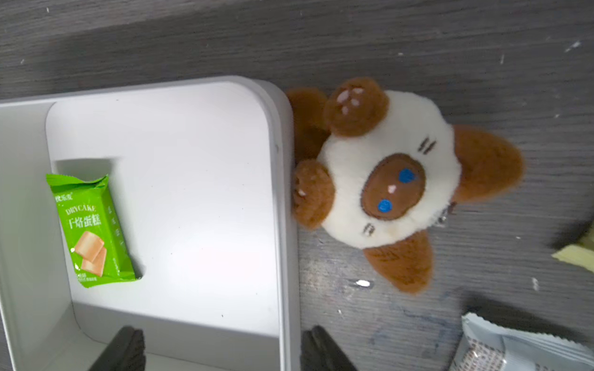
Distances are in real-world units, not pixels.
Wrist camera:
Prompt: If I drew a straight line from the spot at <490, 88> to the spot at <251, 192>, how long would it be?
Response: Roughly 13.2cm.

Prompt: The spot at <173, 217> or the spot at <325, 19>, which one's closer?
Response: The spot at <325, 19>.

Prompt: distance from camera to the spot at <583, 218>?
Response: Roughly 18.4cm.

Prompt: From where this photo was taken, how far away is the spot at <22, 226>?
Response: Roughly 18.2cm.

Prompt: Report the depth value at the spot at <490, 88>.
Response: Roughly 17.3cm.

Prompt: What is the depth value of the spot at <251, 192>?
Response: Roughly 19.7cm.

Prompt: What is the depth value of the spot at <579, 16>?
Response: Roughly 16.2cm.

